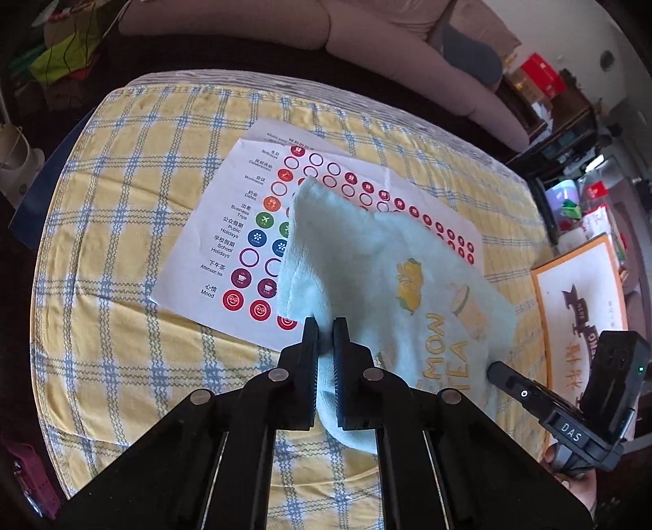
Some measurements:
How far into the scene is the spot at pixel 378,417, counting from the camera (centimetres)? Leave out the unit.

6.2

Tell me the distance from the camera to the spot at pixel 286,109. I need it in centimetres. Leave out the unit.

19.8

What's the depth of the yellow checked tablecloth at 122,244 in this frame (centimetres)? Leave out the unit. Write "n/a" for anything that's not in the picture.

10.9

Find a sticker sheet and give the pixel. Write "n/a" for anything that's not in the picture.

228,228

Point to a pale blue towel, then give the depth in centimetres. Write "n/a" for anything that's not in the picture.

366,261, 15.7 centimetres

